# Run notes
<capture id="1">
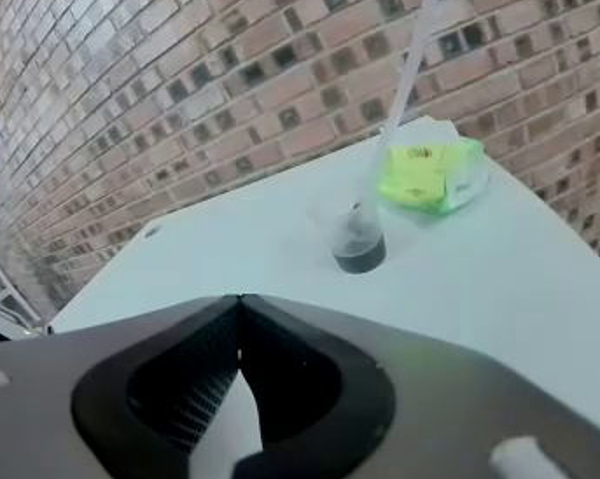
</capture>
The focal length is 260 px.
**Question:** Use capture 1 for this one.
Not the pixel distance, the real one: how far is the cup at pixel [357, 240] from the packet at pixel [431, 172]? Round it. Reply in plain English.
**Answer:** My estimate is 0.12 metres.

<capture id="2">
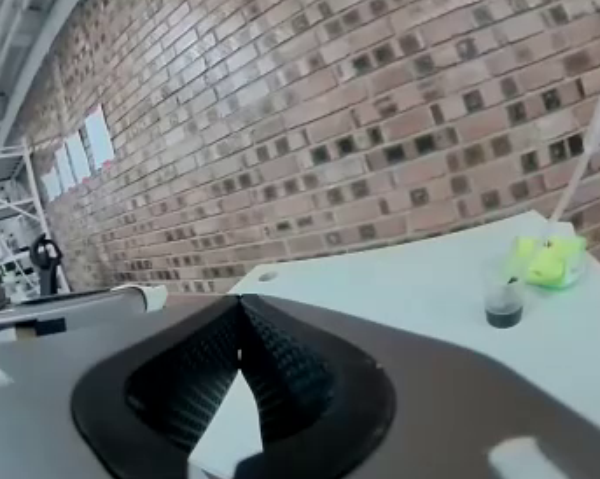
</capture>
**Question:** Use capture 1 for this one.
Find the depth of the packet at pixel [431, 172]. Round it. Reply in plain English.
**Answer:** The packet at pixel [431, 172] sits about 0.28 metres away.

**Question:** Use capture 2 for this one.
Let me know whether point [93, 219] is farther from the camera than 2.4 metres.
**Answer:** No.

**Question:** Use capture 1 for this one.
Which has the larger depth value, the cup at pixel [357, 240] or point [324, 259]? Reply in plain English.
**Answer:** It's point [324, 259].

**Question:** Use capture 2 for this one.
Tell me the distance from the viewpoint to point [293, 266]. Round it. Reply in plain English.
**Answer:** Point [293, 266] sits about 0.79 metres away.

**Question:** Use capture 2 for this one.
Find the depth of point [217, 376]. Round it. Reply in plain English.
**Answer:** Around 0.10 metres.

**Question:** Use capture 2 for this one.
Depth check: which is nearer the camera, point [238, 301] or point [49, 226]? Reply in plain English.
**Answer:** Point [238, 301] is the nearer one.

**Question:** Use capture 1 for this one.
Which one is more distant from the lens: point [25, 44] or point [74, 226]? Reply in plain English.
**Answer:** Point [74, 226] lies farther out.

